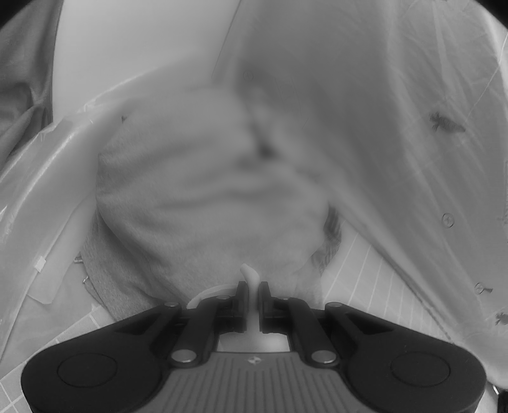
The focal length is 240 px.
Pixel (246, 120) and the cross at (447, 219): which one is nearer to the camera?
pixel (246, 120)
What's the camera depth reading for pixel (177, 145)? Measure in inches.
8.5
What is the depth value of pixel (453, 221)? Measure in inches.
13.1
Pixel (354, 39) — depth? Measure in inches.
11.7
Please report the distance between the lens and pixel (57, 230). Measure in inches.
8.0
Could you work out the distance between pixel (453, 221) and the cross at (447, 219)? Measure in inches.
0.5
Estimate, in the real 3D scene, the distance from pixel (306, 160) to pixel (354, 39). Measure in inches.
10.7
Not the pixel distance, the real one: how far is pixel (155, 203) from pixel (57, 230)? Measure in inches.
5.5
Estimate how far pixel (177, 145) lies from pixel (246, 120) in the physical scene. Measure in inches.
4.4
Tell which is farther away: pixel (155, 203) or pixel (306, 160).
pixel (306, 160)
